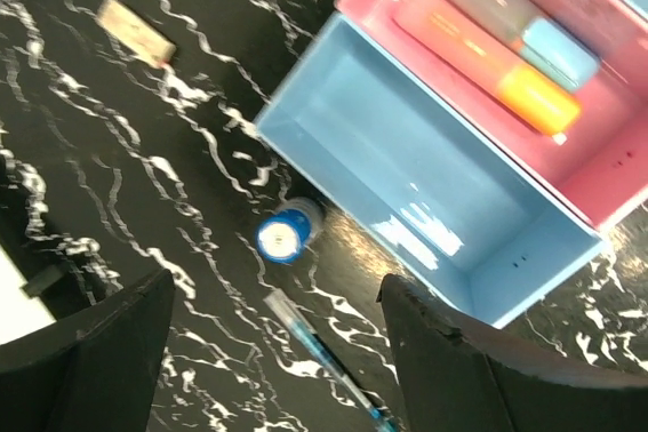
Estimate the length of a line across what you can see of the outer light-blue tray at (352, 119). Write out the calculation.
Physical size ≈ 16.7 cm
Edges: (293, 69), (548, 291)
Size in the image = √((548 - 293)² + (291 - 69)²) = 338 px
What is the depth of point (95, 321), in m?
0.097
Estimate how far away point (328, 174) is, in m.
0.263
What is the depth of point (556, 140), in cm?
26.5
